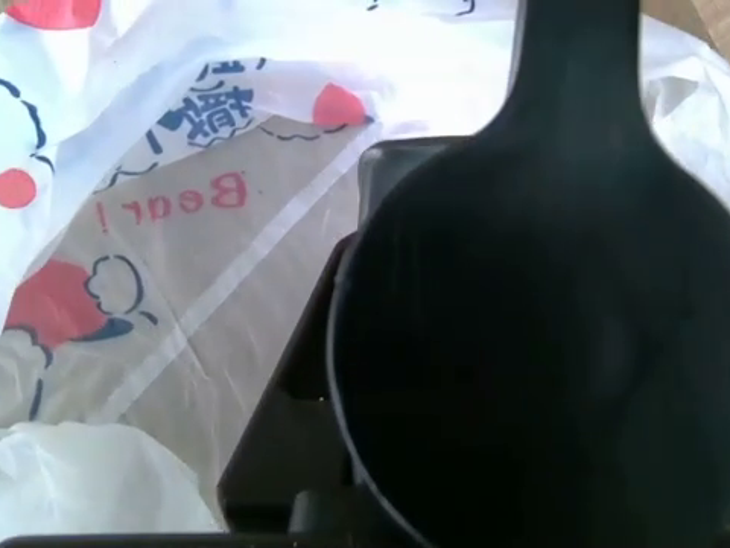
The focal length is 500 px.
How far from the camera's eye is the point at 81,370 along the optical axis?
0.215 meters

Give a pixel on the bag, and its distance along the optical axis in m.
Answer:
(148,229), 0.226 m

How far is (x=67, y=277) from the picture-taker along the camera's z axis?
0.720ft

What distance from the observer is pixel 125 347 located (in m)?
0.219

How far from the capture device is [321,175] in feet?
0.782

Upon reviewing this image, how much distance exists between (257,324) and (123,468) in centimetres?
7.5

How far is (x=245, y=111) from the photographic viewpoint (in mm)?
226

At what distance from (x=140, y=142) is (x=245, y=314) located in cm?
8.6

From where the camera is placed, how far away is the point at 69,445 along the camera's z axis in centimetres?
19.1

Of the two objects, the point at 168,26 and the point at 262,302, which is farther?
the point at 262,302

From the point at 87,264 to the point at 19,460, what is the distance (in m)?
0.079

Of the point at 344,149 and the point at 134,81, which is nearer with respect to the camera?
the point at 134,81

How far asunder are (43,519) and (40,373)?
56 mm

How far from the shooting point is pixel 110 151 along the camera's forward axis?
0.179 meters

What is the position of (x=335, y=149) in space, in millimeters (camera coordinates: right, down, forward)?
(-14, -60, 240)

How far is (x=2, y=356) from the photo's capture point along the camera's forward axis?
0.693 ft

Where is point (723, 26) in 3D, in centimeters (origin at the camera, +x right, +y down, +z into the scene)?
(15.8, -10.9, 20.5)
